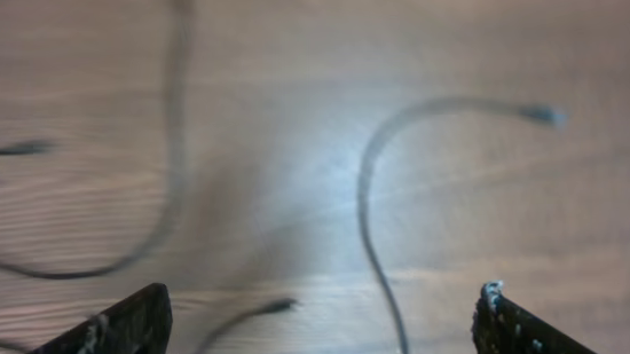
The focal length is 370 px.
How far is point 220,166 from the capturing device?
1.279 ft

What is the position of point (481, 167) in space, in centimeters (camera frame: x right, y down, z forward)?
(18.8, -1.0, 41.2)

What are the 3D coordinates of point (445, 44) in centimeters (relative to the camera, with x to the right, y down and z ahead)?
(15.0, -15.3, 42.3)

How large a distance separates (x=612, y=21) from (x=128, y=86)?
57.3 cm

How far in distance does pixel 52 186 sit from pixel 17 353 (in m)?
0.16

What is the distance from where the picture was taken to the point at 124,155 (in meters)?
0.38

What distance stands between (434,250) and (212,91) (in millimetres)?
293

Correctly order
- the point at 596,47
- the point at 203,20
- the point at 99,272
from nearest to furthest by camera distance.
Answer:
the point at 99,272 < the point at 203,20 < the point at 596,47

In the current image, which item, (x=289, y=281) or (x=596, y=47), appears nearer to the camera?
(x=289, y=281)

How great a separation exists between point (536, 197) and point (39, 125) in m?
0.54

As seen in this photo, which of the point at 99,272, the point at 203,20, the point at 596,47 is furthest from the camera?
the point at 596,47

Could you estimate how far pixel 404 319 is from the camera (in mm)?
390

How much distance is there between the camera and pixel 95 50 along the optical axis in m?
0.39

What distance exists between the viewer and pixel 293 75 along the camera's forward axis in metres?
0.41

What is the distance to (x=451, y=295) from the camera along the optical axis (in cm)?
39.7

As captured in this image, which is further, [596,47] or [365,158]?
[596,47]

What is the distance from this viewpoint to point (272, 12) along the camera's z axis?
40.9 cm

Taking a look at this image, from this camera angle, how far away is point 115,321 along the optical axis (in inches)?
2.86

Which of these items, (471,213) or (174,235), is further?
(471,213)

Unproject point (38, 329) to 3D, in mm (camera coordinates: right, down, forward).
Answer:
(-264, 146, 362)

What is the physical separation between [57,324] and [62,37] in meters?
0.29

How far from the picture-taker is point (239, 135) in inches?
15.52

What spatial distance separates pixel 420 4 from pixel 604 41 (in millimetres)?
236
